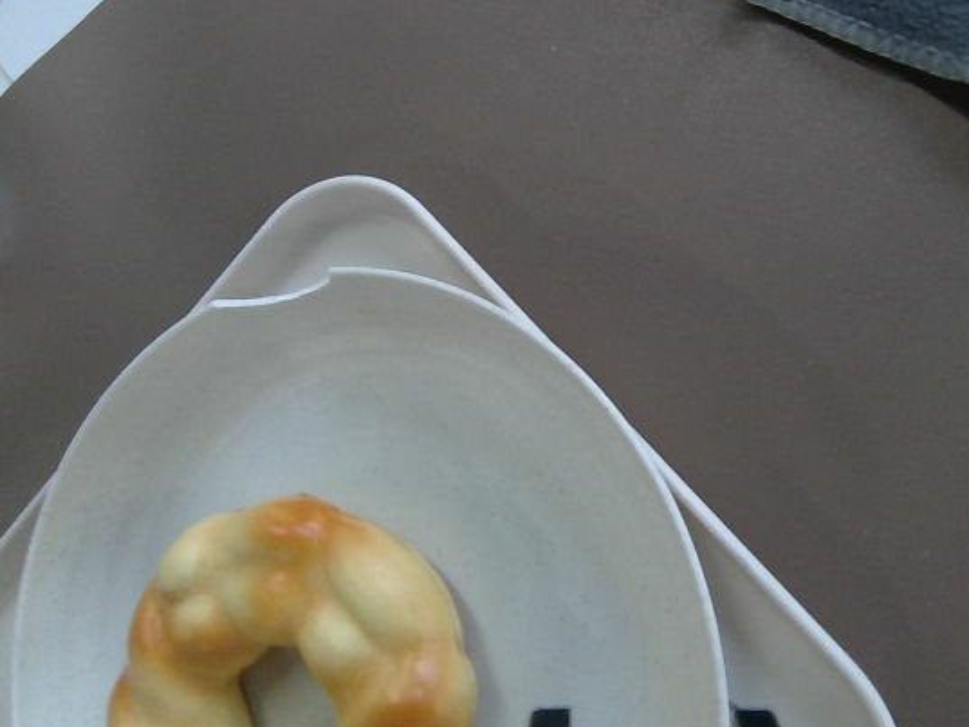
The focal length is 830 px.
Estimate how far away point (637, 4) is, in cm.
22.9
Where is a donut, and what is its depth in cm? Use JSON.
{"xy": [298, 628], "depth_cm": 18.9}
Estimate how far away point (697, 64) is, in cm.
22.1
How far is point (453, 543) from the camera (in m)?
0.216
